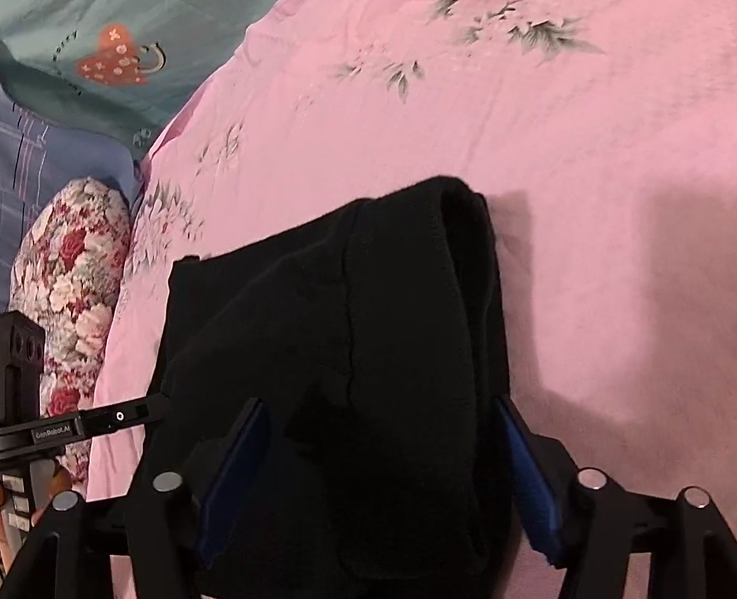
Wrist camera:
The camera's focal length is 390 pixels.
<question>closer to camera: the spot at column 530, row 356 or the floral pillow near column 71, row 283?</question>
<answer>The spot at column 530, row 356</answer>
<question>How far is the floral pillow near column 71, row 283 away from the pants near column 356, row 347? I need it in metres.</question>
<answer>0.625 metres</answer>
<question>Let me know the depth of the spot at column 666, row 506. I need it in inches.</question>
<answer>2.4 inches</answer>
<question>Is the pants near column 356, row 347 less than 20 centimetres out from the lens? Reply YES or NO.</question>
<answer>YES</answer>
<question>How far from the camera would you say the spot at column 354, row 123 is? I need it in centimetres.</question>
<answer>25.8 centimetres</answer>
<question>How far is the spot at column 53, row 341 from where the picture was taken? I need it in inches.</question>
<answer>18.8 inches</answer>
